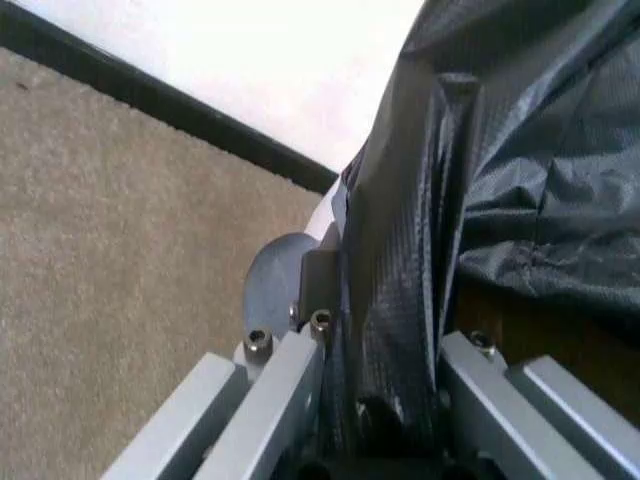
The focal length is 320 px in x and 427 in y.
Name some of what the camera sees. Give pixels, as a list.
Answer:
- bag (400, 260)

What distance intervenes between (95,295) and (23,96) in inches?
7.18

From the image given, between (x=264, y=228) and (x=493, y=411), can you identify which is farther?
(x=264, y=228)

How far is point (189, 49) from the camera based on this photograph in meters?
0.379

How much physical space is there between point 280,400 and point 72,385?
0.344 m

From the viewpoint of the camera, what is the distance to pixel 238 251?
18.76 inches

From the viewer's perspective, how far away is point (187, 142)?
469 mm

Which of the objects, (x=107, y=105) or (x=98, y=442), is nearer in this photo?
(x=98, y=442)

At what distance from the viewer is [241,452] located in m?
0.059

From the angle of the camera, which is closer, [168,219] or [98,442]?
[98,442]

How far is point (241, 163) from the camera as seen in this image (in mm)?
519

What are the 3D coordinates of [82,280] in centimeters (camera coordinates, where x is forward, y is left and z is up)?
(34.5, 25.2, -3.0)

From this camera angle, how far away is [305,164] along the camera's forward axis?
549 millimetres

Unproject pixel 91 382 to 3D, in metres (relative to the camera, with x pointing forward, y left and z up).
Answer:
(0.324, 0.228, -0.105)

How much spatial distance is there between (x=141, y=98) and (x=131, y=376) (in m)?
0.261

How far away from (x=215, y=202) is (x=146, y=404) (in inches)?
8.60

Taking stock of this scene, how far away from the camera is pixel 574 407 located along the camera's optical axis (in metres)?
0.067

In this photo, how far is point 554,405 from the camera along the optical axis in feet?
0.225
